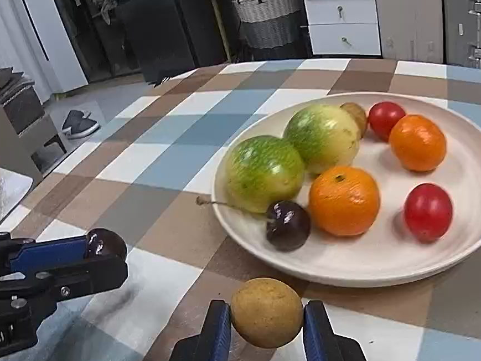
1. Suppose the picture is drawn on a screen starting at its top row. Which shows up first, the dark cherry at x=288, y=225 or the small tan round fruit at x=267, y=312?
the dark cherry
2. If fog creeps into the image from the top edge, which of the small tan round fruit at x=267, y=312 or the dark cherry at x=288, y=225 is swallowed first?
the dark cherry
